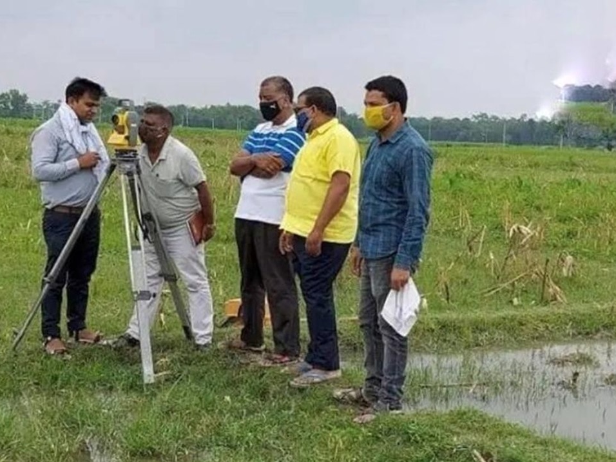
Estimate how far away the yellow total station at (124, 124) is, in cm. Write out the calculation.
Endpoints: (123, 99), (122, 150)
Physical span ≈ 29.7 cm
Apparent span = √((123 - 122)² + (150 - 99)²) = 51 px
Focal length ≈ 910 px
Depth = focal length · physical span / apparent span = 910 · 29.7 / 51 = 529.9 cm
